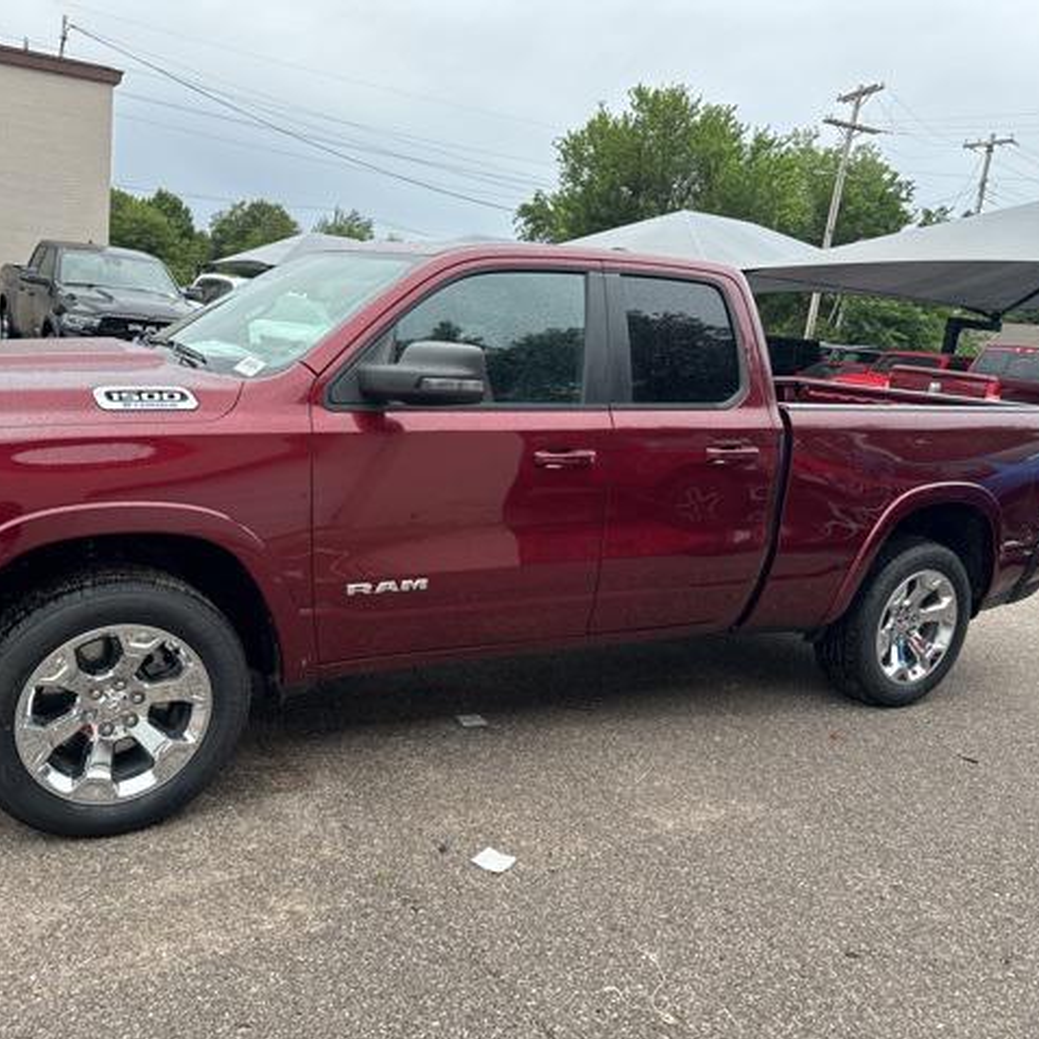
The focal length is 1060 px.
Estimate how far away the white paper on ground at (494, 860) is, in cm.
318.8
